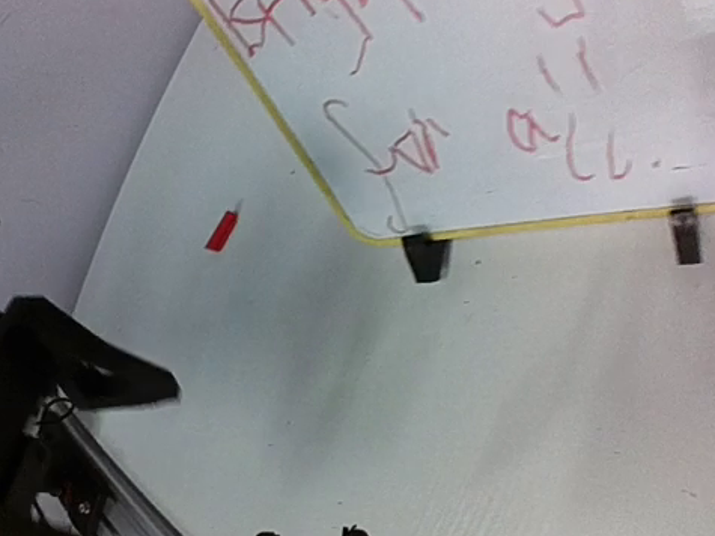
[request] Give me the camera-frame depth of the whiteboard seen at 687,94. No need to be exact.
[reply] around 185 millimeters
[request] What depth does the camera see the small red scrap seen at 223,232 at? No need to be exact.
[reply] around 475 millimeters
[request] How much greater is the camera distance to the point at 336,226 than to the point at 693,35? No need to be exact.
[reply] around 229 millimeters
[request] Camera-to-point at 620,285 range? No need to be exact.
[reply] around 259 millimeters
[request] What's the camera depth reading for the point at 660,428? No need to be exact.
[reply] around 223 millimeters
